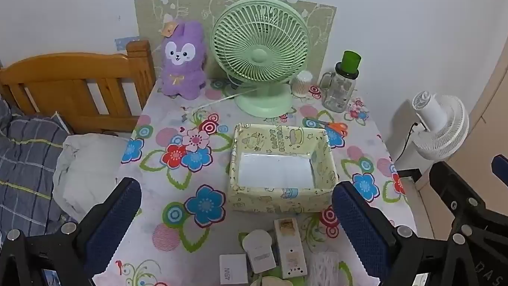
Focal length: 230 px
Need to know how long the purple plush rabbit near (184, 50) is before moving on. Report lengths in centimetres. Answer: About 22.2 cm
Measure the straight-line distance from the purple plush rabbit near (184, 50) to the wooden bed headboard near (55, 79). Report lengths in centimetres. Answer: About 58.5 cm
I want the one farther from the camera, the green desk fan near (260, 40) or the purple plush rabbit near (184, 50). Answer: The purple plush rabbit
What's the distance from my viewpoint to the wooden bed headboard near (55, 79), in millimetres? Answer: About 702 mm
